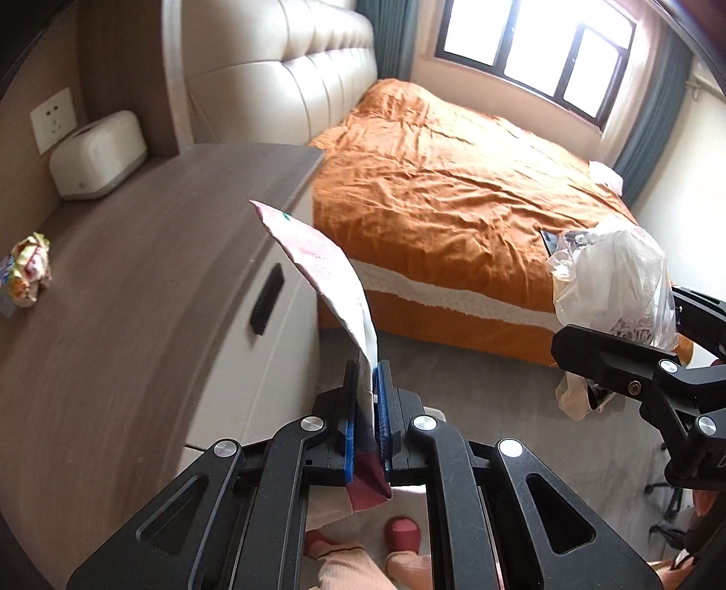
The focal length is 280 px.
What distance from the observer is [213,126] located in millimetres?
429

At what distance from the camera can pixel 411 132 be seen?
3.364ft

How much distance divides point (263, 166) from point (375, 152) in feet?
2.302

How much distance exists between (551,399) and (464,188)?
932 mm

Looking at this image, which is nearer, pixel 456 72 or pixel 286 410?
pixel 286 410

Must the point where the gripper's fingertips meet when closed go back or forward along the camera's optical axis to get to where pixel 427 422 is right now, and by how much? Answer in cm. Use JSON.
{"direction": "back", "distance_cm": 5.5}

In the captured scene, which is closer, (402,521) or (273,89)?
(273,89)

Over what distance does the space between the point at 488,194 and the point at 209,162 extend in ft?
2.691

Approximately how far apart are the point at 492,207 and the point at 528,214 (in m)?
0.153

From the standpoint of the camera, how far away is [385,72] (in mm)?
1531

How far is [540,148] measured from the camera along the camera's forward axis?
133.2cm

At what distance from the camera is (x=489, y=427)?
88.1 cm

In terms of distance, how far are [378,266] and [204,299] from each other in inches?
20.61

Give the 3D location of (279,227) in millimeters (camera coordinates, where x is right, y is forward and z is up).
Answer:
(-32, 102, 29)

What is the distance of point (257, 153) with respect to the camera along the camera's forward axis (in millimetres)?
281

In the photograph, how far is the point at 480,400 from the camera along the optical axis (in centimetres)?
94.1

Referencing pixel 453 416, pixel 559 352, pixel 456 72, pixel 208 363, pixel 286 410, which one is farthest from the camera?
pixel 456 72

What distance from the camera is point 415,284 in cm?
68.0

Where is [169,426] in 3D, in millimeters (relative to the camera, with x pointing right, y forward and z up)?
(-105, 113, -66)

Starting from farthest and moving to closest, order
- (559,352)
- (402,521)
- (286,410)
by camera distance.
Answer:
1. (402,521)
2. (286,410)
3. (559,352)

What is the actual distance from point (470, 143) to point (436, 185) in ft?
1.845

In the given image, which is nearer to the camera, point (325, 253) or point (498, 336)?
point (325, 253)

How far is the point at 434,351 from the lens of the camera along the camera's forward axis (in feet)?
3.423

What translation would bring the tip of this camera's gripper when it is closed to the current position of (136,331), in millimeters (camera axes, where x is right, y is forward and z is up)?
(-151, 10, 16)

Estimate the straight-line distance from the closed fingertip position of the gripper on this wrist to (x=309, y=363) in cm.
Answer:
51.8

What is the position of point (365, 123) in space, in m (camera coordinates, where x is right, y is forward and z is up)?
(0.006, 1.026, 0.778)

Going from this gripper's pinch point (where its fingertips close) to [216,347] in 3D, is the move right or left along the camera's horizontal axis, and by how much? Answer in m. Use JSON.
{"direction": "left", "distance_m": 0.089}
